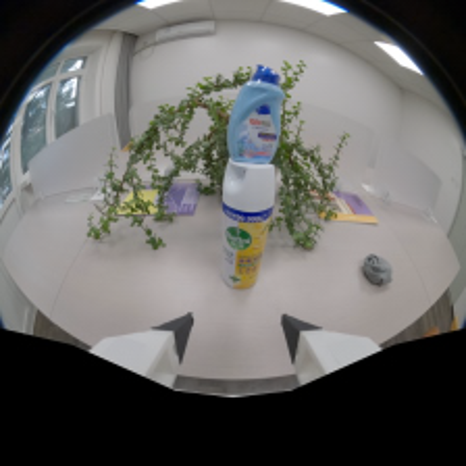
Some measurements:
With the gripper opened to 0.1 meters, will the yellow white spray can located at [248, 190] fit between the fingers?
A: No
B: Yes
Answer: B: Yes
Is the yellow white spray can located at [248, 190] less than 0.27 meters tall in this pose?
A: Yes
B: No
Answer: A: Yes
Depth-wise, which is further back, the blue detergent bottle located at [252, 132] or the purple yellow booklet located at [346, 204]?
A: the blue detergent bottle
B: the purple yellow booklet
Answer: B: the purple yellow booklet
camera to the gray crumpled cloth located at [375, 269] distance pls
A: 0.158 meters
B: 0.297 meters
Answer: B: 0.297 meters
